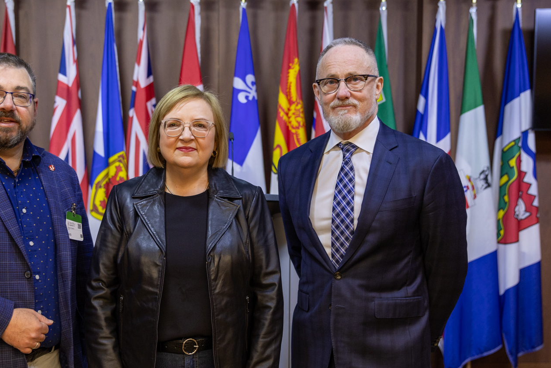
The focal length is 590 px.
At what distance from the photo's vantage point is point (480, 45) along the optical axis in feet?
13.7

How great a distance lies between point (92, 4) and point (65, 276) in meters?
2.66

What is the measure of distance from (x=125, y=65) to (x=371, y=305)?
9.19 feet

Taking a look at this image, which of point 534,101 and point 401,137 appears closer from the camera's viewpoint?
point 401,137

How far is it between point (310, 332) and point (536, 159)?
9.64 ft

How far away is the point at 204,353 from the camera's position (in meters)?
1.60

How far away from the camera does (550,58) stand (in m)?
4.06

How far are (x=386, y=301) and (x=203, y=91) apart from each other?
2.69 feet

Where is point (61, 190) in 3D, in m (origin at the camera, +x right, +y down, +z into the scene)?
(-0.69, 0.02, 1.86)

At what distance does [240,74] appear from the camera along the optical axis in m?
3.85

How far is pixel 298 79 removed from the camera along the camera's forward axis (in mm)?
3872

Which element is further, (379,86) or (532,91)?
(532,91)

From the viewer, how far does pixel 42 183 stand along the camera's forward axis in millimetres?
1822

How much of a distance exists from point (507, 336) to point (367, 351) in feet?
8.14

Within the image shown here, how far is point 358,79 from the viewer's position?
1.89 metres

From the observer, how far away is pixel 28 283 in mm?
1676

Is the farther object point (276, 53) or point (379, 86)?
point (276, 53)

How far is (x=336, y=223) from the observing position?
182 centimetres

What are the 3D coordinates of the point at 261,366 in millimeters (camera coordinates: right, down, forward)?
(-40, 516, 1665)

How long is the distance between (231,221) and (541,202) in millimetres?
3234

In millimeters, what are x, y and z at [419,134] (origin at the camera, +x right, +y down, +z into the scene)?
(911, -311, 3914)
